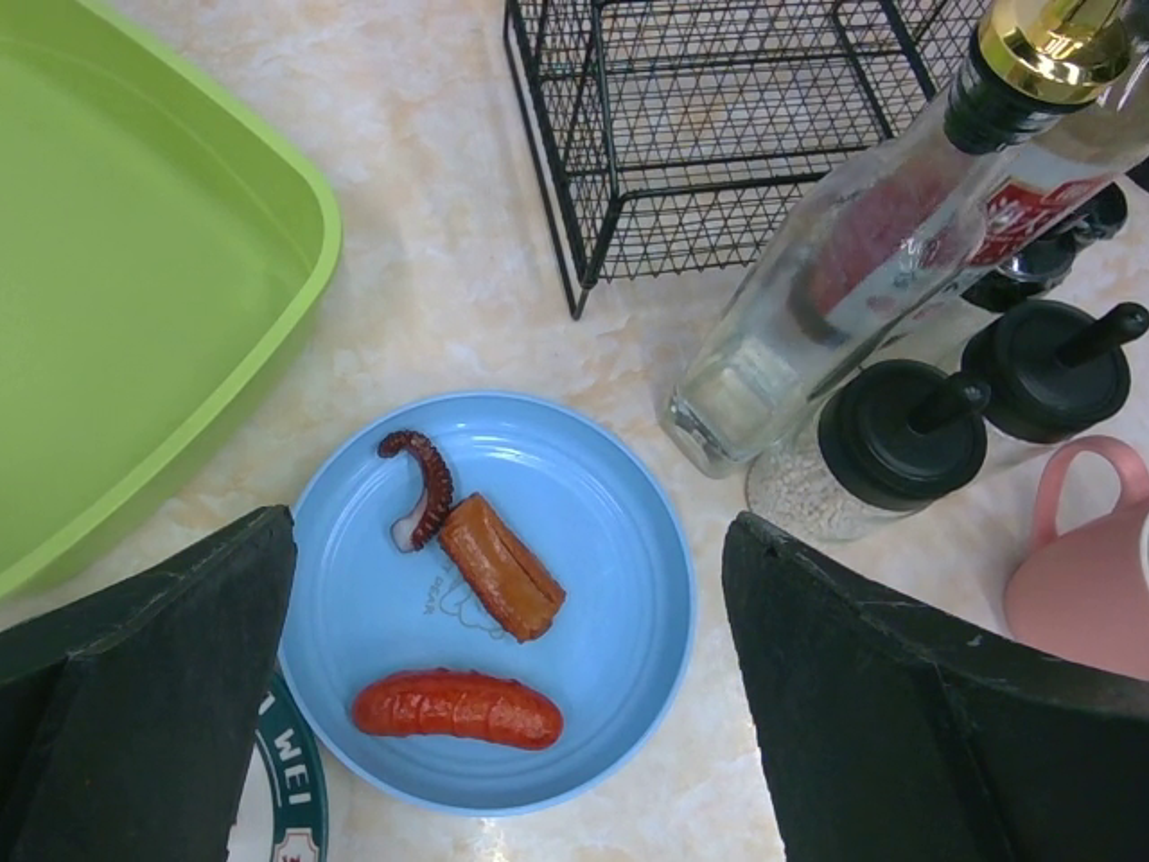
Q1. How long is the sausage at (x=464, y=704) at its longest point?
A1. 0.091 meters

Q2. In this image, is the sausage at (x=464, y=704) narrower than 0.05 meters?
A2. yes

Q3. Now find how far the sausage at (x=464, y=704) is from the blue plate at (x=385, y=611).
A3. 0.063 meters

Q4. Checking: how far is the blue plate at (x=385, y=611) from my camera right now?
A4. 0.378 meters

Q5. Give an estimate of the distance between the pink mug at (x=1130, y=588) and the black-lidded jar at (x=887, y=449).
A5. 0.119 meters

